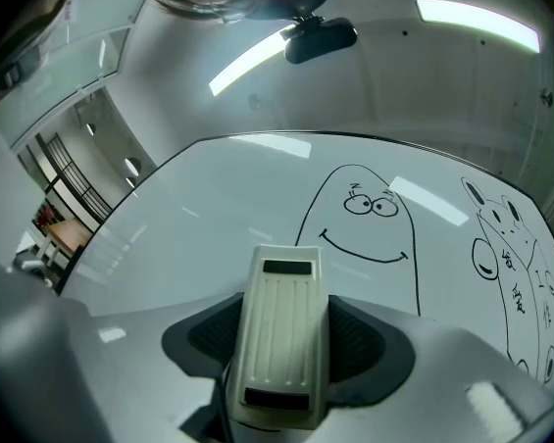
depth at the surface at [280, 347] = 6.5 cm
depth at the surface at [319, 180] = 19.9 cm
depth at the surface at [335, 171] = 20.8 cm
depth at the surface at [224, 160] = 31.4 cm
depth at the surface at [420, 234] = 11.5 cm
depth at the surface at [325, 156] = 24.4 cm
